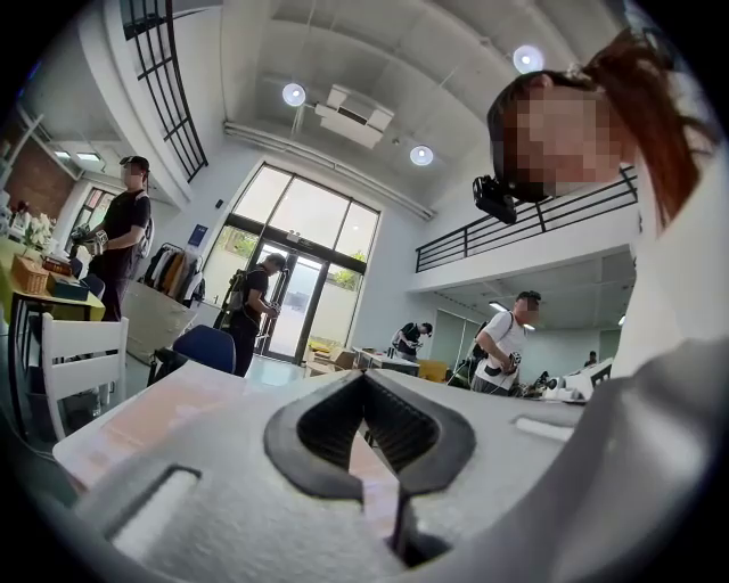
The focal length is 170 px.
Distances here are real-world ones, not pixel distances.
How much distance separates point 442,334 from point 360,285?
2914 mm

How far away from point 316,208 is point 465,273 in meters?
3.759

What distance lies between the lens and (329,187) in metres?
4.246

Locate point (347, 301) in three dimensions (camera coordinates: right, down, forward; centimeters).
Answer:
(-37.1, 34.4, 412.5)

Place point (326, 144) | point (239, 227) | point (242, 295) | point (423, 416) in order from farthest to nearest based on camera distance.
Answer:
point (326, 144) > point (239, 227) > point (242, 295) > point (423, 416)

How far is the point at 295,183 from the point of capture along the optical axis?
3963 millimetres

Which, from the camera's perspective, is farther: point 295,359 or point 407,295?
point 407,295

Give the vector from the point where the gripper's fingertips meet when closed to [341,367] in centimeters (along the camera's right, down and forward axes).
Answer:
(-39.7, 135.9, 273.5)

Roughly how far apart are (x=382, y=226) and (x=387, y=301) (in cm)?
201.1

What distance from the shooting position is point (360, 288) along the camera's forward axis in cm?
415.7

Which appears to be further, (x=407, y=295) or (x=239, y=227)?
(x=407, y=295)

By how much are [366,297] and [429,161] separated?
3.498 metres

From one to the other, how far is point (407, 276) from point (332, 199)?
2.900 m

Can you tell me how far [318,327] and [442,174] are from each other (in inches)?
210.40

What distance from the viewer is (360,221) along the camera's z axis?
4.565 metres

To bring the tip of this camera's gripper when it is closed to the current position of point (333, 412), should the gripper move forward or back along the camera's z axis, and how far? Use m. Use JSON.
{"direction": "back", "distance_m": 0.022}

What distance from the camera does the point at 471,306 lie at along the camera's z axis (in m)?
5.139

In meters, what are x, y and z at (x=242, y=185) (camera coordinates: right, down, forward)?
(-2.763, -2.329, 3.108)

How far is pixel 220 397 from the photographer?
1.377ft

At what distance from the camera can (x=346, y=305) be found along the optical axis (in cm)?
410.2

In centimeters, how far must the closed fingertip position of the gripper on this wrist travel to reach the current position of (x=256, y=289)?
177.0

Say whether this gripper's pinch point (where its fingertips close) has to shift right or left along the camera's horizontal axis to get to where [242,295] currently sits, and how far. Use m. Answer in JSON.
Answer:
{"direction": "left", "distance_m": 1.199}

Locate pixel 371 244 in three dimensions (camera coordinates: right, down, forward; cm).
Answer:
(22.8, -113.9, 449.3)

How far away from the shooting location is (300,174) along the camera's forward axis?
3.946 metres

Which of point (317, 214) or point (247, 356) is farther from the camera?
point (317, 214)

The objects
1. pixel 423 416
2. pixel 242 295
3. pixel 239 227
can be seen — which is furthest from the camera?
pixel 239 227

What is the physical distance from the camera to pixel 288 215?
3797 millimetres
